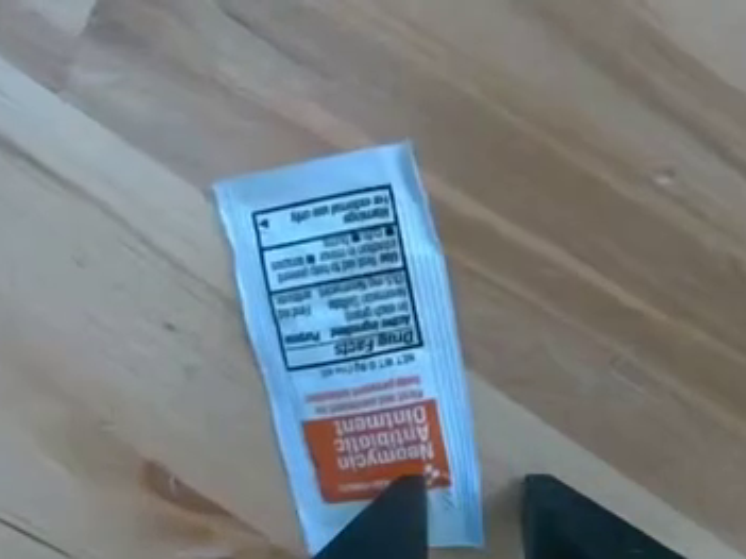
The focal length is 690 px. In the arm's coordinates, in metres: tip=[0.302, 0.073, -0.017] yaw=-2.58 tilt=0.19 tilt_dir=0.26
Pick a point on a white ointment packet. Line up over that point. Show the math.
White ointment packet: pixel (347, 343)
Spot straight below the gripper: (486, 498)
Error right in the image ≈ -0.020 m
Error up in the image ≈ 0.027 m
Image right, in the arm's axes = (cos(yaw), sin(yaw)) = (cos(-2.58), sin(-2.58)) = (-0.846, -0.533)
Image up, in the arm's axes = (-sin(yaw), cos(yaw)) = (0.533, -0.846)
Move = error right · image right + error up · image up = -0.020 · (-0.846, -0.533) + 0.027 · (0.533, -0.846) = (0.031, -0.012) m
Goal = tip + move = (0.302, 0.073) + (0.031, -0.012) = (0.333, 0.061) m
Distance to move = √(0.031² + (-0.012)²) = 0.033 m
Already lined up (within 0.02 m)? 0.033 ≥ 0.02, so no
